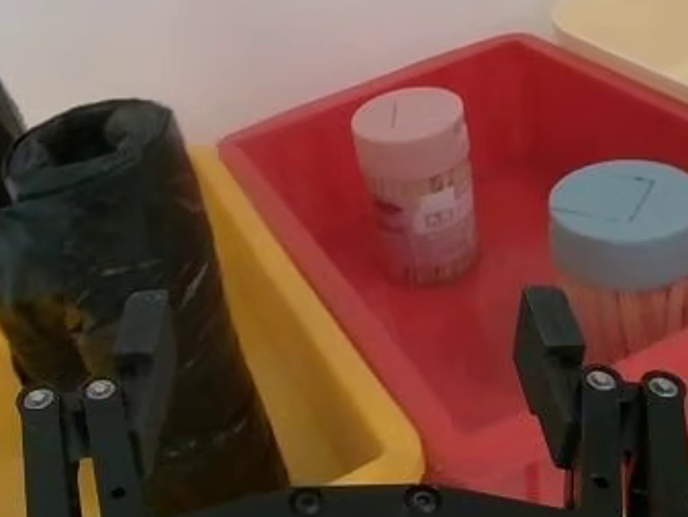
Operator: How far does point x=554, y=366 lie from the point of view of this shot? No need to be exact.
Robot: Approximately 16 centimetres
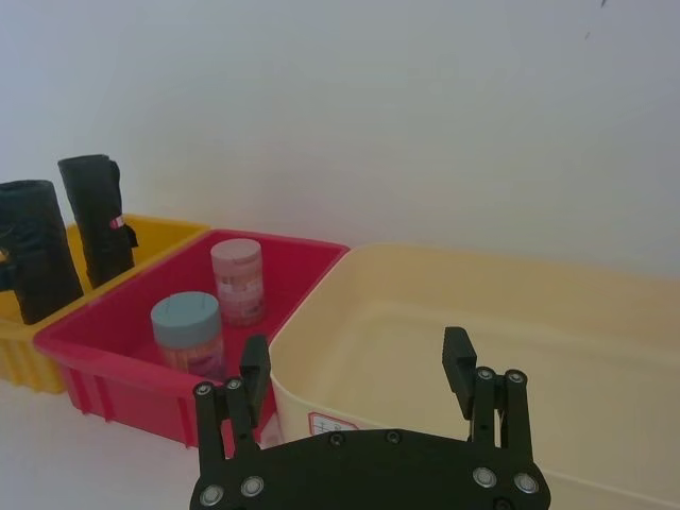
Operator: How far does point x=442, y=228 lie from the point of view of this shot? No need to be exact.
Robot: Approximately 48 centimetres
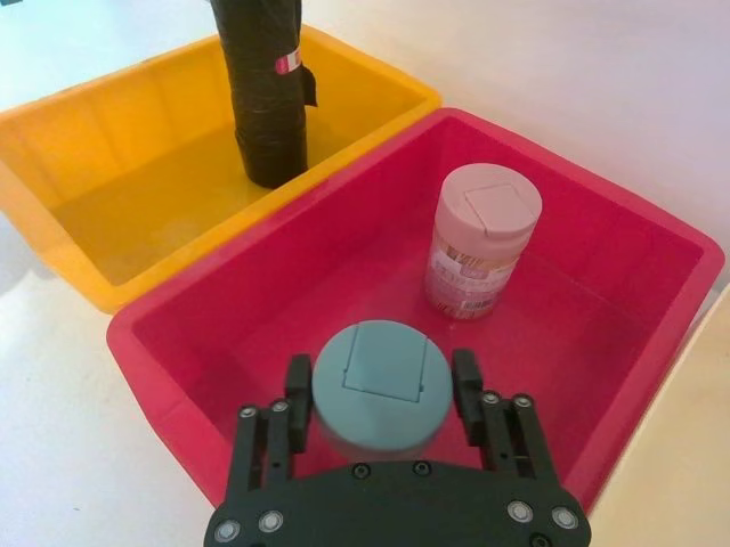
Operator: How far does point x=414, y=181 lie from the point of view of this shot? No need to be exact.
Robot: Approximately 29 centimetres
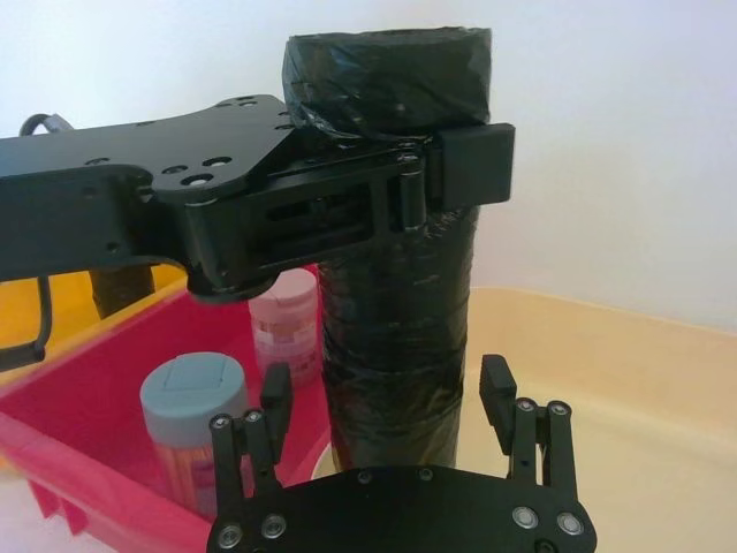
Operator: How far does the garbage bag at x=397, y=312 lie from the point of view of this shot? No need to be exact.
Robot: Approximately 12 centimetres
